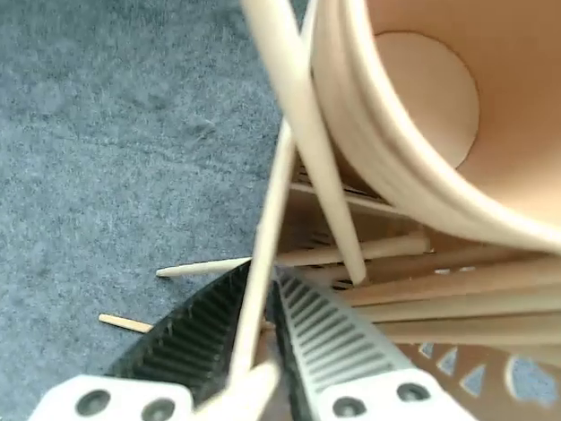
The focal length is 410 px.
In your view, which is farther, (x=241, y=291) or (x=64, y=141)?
(x=64, y=141)

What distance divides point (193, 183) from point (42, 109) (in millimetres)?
105

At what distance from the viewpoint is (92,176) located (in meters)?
0.252

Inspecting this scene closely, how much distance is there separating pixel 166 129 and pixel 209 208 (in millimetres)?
54

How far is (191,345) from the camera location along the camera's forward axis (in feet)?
0.301

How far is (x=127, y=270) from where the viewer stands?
256 millimetres

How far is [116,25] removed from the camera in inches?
9.41

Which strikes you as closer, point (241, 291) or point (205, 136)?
point (241, 291)

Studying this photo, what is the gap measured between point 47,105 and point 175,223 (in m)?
0.108

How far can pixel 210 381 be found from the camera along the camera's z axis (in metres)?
0.085

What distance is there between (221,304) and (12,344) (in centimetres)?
23.6

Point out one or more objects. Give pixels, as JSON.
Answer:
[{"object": "chopstick", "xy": [266, 236]}, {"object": "paper cup", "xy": [441, 109]}]

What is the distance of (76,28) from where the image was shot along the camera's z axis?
0.244 meters

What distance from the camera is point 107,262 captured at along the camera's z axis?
0.257 metres

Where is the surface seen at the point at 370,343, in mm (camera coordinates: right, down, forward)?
(20, 29, 91)

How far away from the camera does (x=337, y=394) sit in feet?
0.245

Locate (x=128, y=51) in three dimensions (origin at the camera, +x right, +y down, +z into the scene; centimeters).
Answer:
(-9.0, -9.4, 24.0)

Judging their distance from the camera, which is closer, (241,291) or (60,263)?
(241,291)
